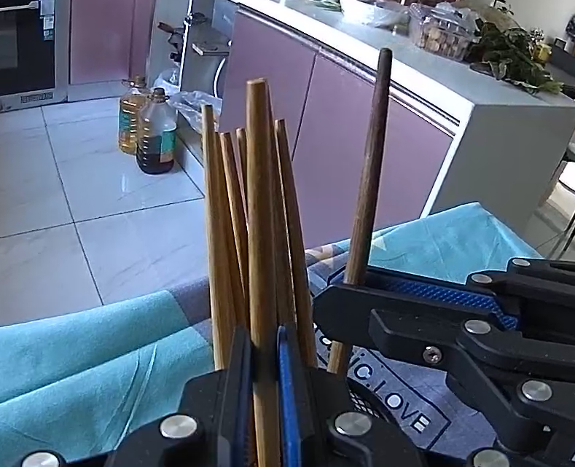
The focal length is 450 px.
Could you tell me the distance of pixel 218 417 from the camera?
0.269ft

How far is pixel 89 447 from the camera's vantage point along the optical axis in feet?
0.772

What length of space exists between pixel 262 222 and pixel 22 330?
254 millimetres

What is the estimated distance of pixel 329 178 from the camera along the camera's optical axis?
3.334 feet

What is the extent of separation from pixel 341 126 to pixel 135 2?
1.577 meters

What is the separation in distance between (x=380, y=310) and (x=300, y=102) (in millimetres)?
964

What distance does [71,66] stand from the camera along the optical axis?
6.404ft

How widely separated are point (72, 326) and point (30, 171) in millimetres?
1563

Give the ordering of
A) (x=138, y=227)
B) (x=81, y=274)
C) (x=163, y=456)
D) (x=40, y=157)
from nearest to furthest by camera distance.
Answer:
(x=163, y=456)
(x=81, y=274)
(x=138, y=227)
(x=40, y=157)

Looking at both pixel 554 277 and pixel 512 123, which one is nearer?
pixel 554 277

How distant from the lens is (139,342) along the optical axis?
0.304 m

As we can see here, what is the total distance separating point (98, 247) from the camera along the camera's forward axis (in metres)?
1.342

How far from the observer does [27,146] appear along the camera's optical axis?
167.6 cm

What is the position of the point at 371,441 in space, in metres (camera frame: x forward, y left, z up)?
(0.073, -0.015, -0.037)

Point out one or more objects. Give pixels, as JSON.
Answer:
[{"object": "dark chopstick", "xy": [370, 176]}]

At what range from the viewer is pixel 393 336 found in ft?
0.441

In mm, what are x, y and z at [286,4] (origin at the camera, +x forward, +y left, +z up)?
(1051, -3, 590)

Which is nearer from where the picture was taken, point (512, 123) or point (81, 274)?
point (512, 123)
